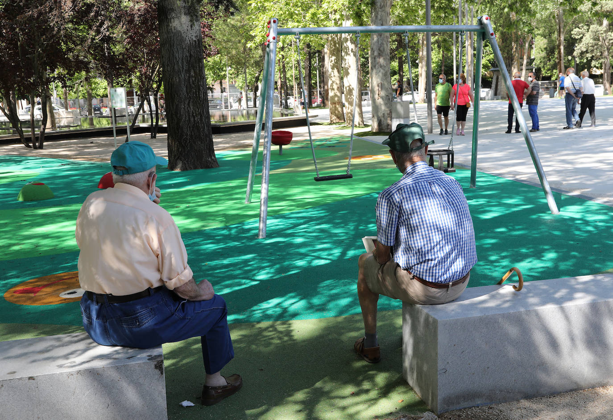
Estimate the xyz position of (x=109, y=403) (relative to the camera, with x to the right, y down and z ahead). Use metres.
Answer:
(-0.94, 0.93, 2.81)

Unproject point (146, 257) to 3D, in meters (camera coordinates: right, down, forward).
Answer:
(-0.79, 0.23, 2.91)

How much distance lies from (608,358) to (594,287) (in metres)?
0.41

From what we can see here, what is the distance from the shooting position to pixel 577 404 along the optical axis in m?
3.19

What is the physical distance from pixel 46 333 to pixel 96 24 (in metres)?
18.0

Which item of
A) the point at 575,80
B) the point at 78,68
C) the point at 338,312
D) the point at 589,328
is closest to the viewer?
the point at 589,328

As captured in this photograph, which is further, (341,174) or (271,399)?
(341,174)

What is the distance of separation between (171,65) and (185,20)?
1.04 metres

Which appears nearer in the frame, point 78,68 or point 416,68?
point 78,68

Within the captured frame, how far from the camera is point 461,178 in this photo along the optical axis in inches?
411

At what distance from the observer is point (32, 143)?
2177 cm

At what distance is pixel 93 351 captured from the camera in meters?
2.93

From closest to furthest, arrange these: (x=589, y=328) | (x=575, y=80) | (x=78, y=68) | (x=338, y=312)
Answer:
1. (x=589, y=328)
2. (x=338, y=312)
3. (x=575, y=80)
4. (x=78, y=68)

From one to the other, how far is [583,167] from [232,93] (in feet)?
166

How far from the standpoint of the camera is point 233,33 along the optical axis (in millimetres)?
47250

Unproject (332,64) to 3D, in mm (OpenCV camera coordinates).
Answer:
(1223, -6944, 27922)

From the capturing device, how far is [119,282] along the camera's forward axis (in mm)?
2920

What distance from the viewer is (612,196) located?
8289 millimetres

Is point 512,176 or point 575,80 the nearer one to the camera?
point 512,176

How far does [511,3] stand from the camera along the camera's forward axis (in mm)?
15031

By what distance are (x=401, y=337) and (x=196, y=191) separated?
7.30m

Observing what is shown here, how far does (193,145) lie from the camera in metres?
13.7

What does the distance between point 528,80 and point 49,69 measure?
17.0 metres
